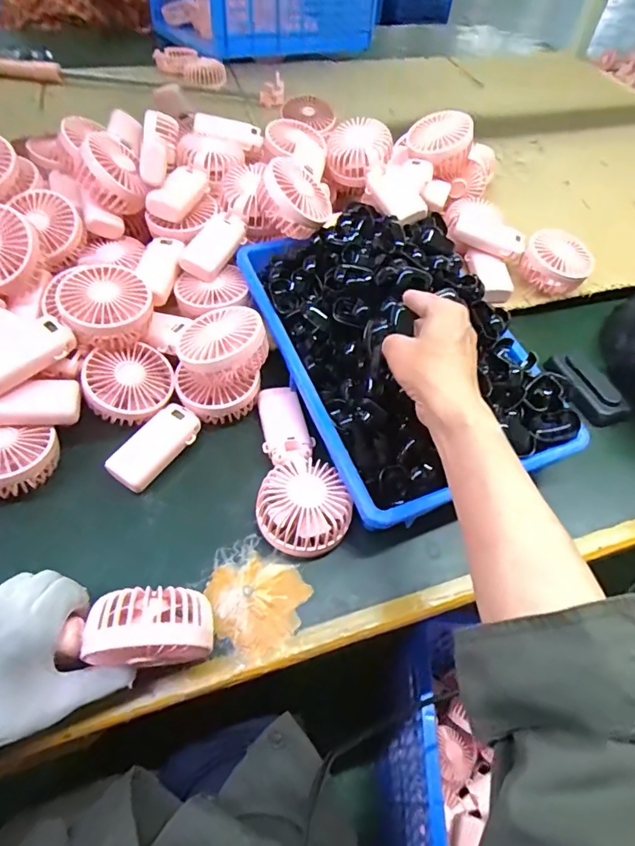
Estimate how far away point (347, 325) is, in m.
0.46
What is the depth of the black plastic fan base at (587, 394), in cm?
57.3
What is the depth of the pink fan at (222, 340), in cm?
47.8
